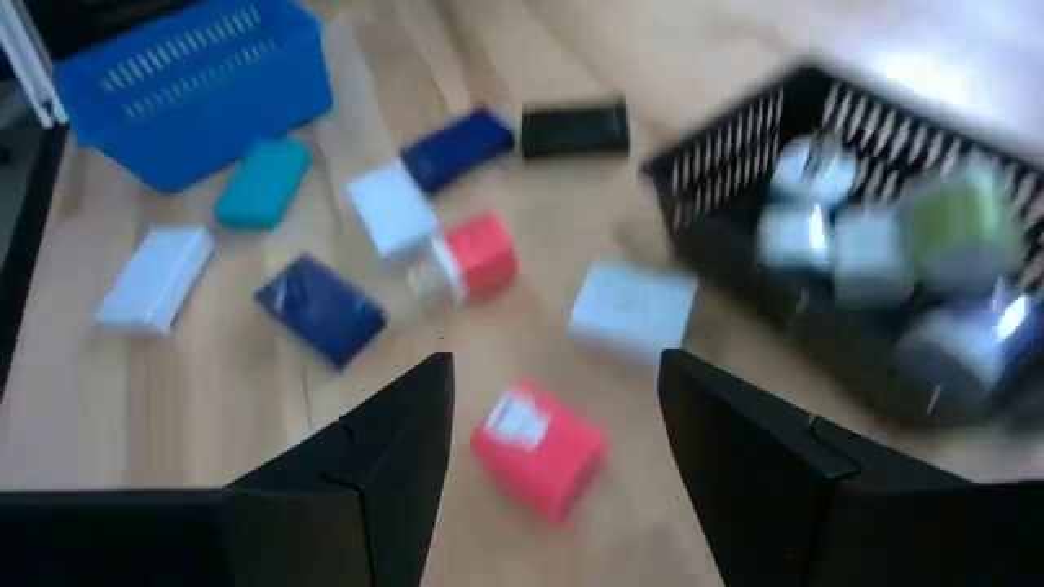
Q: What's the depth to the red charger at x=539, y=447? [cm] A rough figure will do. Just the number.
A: 18
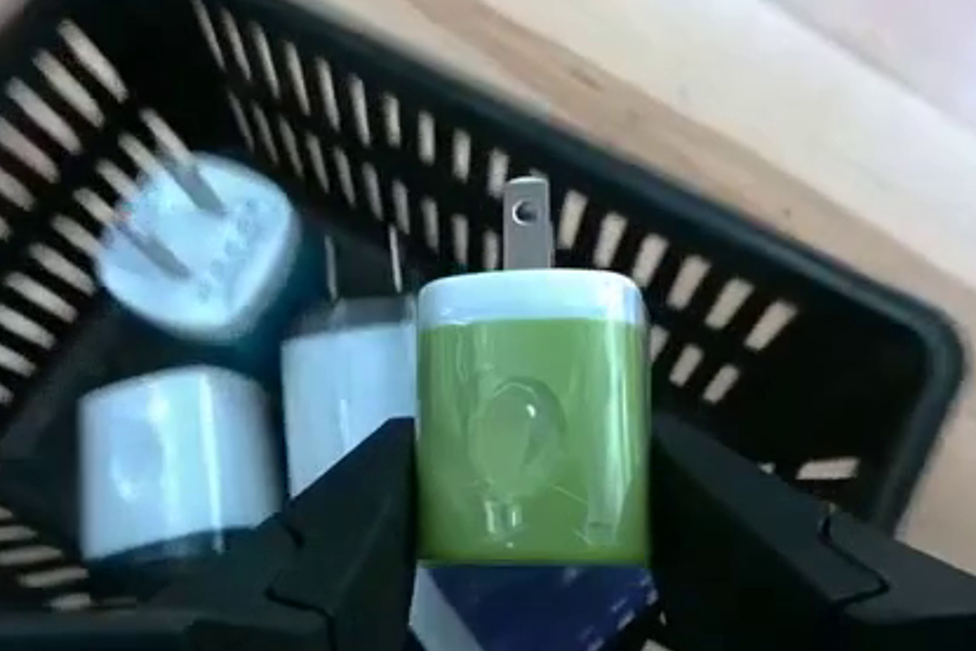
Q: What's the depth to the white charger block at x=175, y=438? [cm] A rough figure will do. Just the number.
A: 13
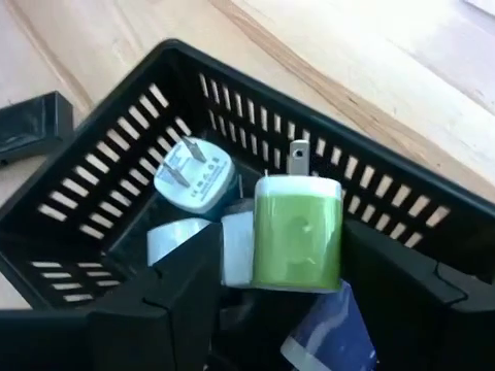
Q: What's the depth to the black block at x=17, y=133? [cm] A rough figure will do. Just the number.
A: 19
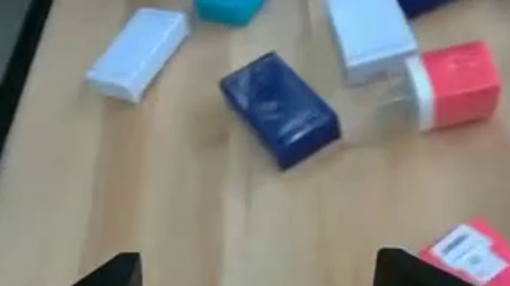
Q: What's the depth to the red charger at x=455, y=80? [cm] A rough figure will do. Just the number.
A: 24
